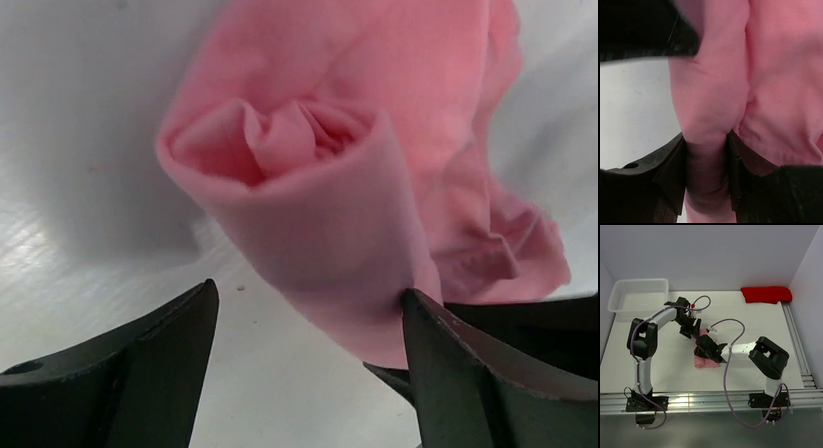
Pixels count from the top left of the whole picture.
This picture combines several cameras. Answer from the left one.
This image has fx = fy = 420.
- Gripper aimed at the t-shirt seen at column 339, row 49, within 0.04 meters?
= No.
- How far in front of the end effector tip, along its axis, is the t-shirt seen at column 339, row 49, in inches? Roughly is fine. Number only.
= 2
